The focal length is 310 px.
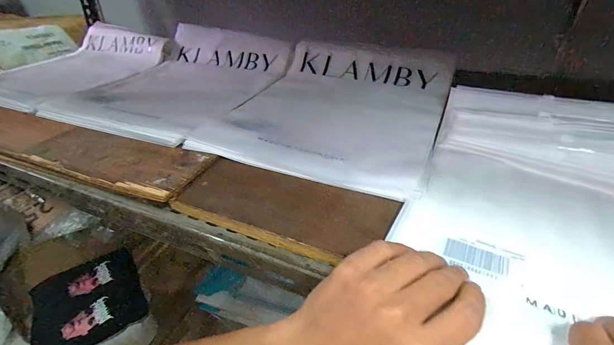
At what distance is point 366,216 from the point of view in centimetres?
30.2

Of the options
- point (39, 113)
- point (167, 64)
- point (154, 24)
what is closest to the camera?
point (39, 113)

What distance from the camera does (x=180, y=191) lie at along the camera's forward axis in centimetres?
35.2

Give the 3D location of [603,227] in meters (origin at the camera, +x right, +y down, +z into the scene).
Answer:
(0.264, 0.049, 0.278)

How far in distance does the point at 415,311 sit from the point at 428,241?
0.331 feet

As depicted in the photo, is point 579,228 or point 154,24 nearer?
point 579,228

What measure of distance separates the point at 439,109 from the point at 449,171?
0.185m

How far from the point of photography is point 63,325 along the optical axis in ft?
2.473

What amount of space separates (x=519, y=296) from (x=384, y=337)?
121mm

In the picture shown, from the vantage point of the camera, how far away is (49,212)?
1083 mm

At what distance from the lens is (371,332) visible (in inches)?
7.17

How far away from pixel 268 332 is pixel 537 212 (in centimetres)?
27.0

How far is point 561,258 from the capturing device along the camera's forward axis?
25.3 centimetres

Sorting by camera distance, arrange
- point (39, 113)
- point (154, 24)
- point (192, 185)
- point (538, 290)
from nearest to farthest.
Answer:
point (538, 290) → point (192, 185) → point (39, 113) → point (154, 24)

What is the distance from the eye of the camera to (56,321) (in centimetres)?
76.0

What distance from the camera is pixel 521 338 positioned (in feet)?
0.643

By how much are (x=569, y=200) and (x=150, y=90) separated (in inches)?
25.19

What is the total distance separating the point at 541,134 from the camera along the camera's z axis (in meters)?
0.379

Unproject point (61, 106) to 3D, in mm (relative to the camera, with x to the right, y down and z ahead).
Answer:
(-461, -123, 587)

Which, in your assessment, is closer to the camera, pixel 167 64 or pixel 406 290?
pixel 406 290

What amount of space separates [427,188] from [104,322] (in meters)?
0.855

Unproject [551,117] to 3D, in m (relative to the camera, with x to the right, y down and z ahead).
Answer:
(0.301, -0.068, 0.384)

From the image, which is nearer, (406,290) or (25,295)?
(406,290)
